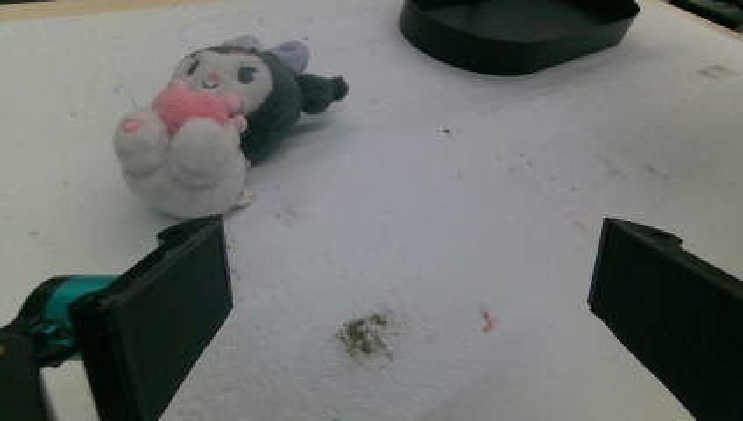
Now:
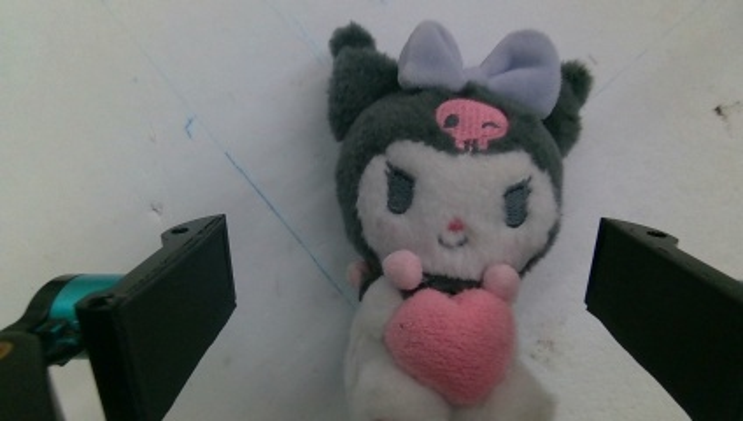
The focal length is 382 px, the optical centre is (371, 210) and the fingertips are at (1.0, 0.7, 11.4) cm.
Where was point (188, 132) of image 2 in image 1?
[116, 89]
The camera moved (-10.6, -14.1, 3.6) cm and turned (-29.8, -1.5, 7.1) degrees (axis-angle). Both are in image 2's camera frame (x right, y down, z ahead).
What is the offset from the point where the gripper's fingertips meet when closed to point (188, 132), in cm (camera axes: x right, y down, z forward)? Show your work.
In image 1: (116, 89)
Lens distortion: small
Without the rotation = (116, 89) rotated by (29.8, 1.5, -7.1) degrees = (10, -145)
Parallax in y = -145 − 132 = -277 px
Pixels from centre = -145 − 210 = -355 px
Depth = (focal length × move down − pixels from centre × move ahead) ÷ parallax = (382 × (-14.1) − (-355) × 3.6) ÷ (-277) = (-5386.2 − (-1278)) ÷ (-277) = -4108.2 ÷ (-277) = 14.8 cm
Right of the camera = (x − centre x) × depth ÷ focal length = (188 − 371) × 14.8 ÷ 382 = -7.1 cm
Down from the camera = (y − centre y) × depth ÷ focal length = (132 − 210) × 14.8 ÷ 382 = -3.0 cm
From the fingertips = (right, down, depth) − fingertips = (-7.1, -3.0, 14.8) − (1.0, 0.7, 11.4) = (-8.1, -3.7, 3.4) cm
Is that point where the fingertips would close? no
